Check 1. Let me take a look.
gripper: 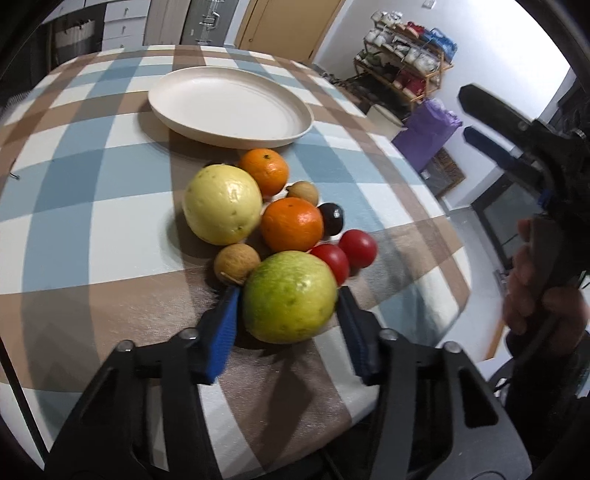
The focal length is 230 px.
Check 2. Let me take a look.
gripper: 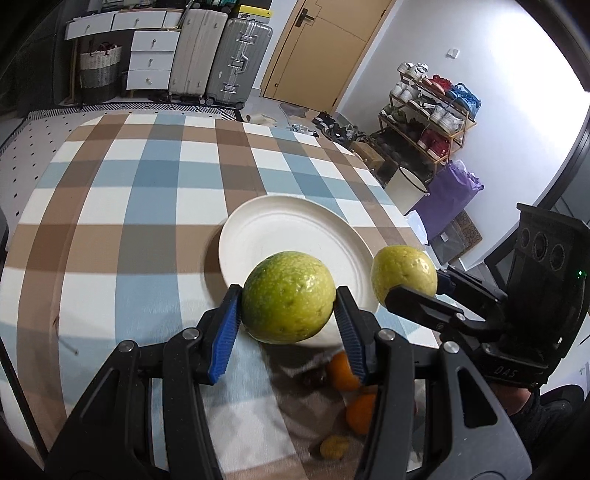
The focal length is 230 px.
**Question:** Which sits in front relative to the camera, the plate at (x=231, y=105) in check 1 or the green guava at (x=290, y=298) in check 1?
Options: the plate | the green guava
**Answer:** the green guava

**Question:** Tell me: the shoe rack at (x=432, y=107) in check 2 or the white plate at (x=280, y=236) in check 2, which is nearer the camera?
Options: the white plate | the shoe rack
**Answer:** the white plate

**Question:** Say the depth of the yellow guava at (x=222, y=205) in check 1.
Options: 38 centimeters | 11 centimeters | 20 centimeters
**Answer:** 11 centimeters

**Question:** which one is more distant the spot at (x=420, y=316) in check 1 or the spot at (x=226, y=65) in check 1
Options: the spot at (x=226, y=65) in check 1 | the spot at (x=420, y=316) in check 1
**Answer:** the spot at (x=226, y=65) in check 1

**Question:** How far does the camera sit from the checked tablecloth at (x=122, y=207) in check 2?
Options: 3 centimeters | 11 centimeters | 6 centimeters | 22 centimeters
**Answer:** 22 centimeters

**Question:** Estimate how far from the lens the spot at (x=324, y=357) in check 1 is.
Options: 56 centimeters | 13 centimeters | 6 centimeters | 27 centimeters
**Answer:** 13 centimeters

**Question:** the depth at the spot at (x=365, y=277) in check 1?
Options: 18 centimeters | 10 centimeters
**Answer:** 18 centimeters

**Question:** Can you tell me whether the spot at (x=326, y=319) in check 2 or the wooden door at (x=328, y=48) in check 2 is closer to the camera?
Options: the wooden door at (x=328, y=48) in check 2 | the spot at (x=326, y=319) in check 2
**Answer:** the spot at (x=326, y=319) in check 2

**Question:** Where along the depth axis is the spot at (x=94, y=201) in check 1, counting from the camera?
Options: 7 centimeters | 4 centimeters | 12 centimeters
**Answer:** 12 centimeters

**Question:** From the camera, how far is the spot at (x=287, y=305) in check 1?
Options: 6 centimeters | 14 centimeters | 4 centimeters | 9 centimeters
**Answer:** 9 centimeters

